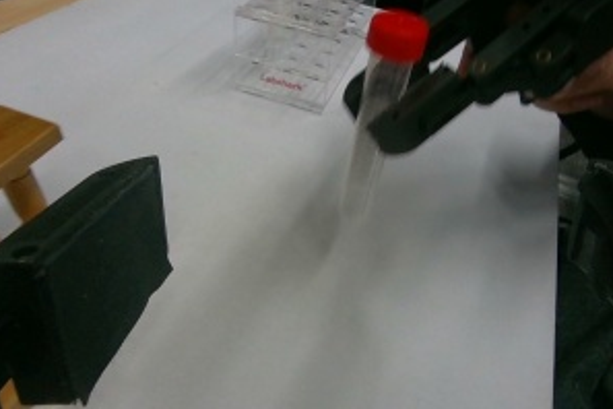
Please work out how wide the red cap at x=397, y=36 is. Tell me briefly. Around 2.1 cm, I'd say.
